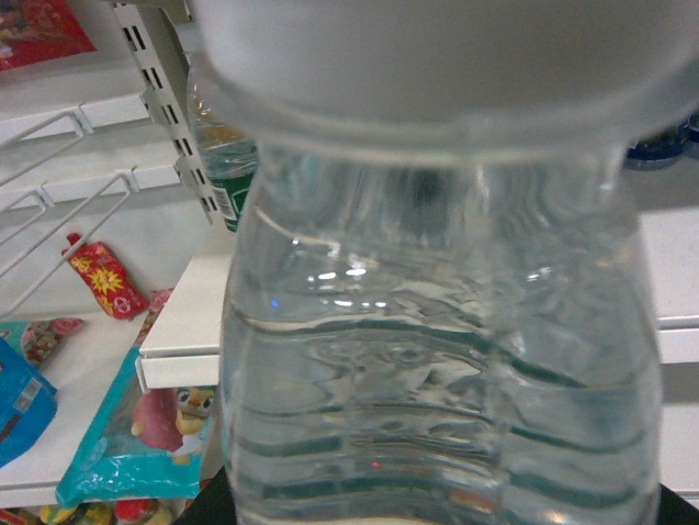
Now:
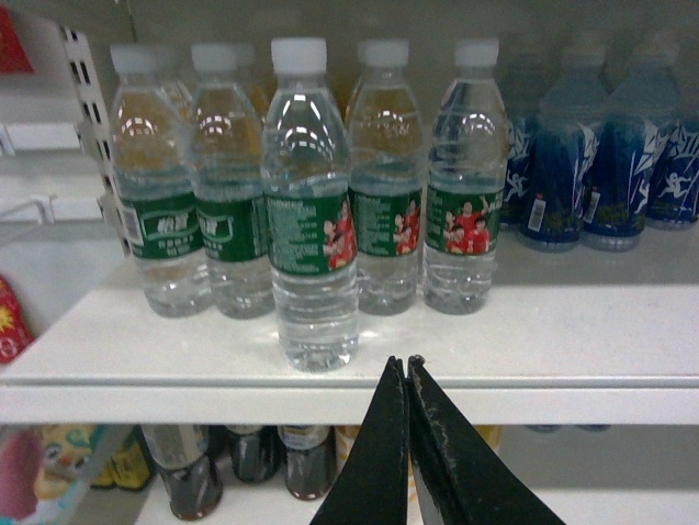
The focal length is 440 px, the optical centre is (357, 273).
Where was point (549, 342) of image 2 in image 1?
[653, 277]
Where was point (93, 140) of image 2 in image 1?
[158, 105]
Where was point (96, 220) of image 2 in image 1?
[175, 184]
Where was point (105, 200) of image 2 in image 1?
[180, 164]
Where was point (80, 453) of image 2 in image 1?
[205, 395]
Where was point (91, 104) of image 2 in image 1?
[150, 69]
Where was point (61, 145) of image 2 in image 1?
[133, 117]
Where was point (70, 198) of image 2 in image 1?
[149, 166]
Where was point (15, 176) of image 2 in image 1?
[97, 152]
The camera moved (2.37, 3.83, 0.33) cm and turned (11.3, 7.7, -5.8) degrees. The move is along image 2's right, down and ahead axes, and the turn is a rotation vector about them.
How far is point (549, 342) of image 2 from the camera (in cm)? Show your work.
In image 1: (653, 277)
Lens distortion: small
Corrected for the turn = (653, 277) rotated by (-11.3, -7.7, 5.8) degrees = (574, 387)
Disparity in y = 387 - 342 = 45 px
Pixels from centre = 387 - 273 = 114 px
Depth = (focal length * move down - pixels from centre * move ahead) / disparity = (440 * 3.83 - 114 * 0.33) / 45 = (1685.2 - 37.62) / 45 = 1647.58 / 45 = 36.6 cm
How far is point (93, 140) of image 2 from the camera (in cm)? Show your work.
In image 1: (158, 105)
Lens distortion: small
Corrected for the turn = (158, 105) rotated by (-11.3, -7.7, 5.8) degrees = (111, 169)
Disparity in y = 169 - 140 = 29 px
Pixels from centre = 169 - 273 = -104 px
Depth = (focal length * move down - pixels from centre * move ahead) / disparity = (440 * 3.83 - (-104) * 0.33) / 29 = (1685.2 - (-34.32)) / 29 = 1719.52 / 29 = 59.3 cm
